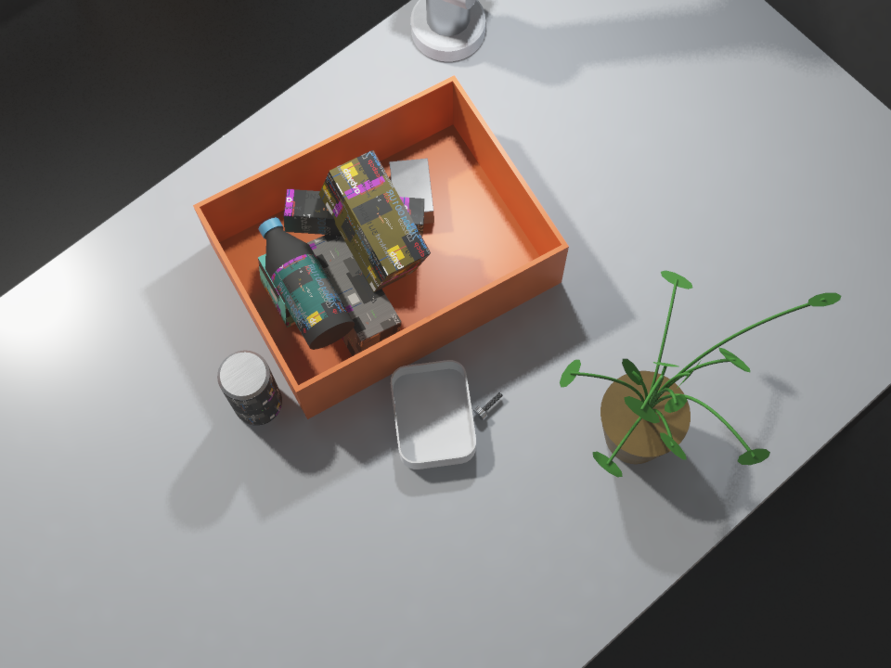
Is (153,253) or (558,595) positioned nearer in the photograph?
(558,595)

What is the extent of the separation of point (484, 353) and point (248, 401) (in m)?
0.34

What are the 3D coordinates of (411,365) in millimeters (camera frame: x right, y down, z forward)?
(-45, 41, 1598)

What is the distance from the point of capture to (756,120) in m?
1.76

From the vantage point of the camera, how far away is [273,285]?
1596mm

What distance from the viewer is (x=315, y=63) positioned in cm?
287.6

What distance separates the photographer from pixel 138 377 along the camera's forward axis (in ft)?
5.35

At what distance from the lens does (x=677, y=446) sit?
1.37 meters

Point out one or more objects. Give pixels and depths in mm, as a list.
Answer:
- bolt (487, 406): 1598 mm
- box (414, 183): 1684 mm

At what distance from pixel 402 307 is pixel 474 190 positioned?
0.21m

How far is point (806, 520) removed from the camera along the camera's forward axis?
8.120 feet

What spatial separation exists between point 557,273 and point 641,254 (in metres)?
0.14

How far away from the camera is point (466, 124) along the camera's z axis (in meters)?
1.70

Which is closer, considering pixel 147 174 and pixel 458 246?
pixel 458 246

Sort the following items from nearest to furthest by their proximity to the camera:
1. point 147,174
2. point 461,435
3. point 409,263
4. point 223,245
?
1. point 409,263
2. point 461,435
3. point 223,245
4. point 147,174

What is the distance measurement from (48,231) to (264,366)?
1424 mm

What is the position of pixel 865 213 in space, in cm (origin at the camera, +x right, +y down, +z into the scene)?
(59.8, -17.1, 170.5)

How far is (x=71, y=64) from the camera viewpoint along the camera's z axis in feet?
9.46
